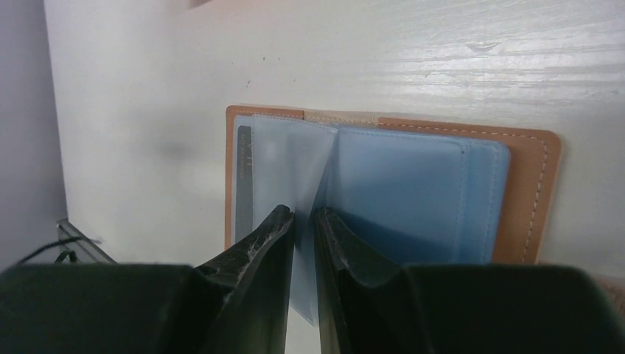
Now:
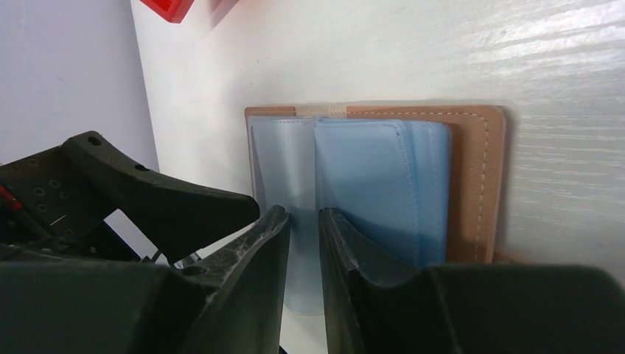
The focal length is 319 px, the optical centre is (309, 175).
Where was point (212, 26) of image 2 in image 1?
[192, 6]
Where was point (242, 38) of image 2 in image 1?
[242, 29]
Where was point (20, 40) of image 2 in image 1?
out of view
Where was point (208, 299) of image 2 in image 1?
on the gripper
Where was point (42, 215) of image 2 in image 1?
out of view
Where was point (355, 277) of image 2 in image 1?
on the gripper
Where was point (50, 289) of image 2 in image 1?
on the gripper
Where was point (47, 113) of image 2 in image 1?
out of view
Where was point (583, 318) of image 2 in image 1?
on the gripper
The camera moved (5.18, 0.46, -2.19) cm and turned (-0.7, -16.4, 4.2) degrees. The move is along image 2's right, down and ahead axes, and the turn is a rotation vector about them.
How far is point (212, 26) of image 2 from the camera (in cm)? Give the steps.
Same point in image 1: (192, 6)
Lens distortion: small
Without the rotation = (192, 6) rotated by (0.7, 16.4, -4.2) degrees = (276, 17)
Parallax in x = 276 - 212 = 64 px
Pixels from centre = 276 - 309 = -33 px
Depth = (focal length * move right - pixels from centre * move ahead) / parallax = (319 * 5.18 - (-33) * (-2.19)) / 64 = (1652.42 - 72.27) / 64 = 1580.15 / 64 = 24.7 cm
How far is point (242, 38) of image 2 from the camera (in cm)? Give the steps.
Same point in image 1: (242, 29)
Lens distortion: small
Without the rotation = (242, 29) rotated by (0.7, 16.4, -4.2) degrees = (324, 30)
Parallax in x = 324 - 242 = 82 px
Pixels from centre = 324 - 309 = 15 px
Depth = (focal length * move right - pixels from centre * move ahead) / parallax = (319 * 5.18 - 15 * (-2.19)) / 82 = (1652.42 - (-32.85)) / 82 = 1685.27 / 82 = 20.6 cm
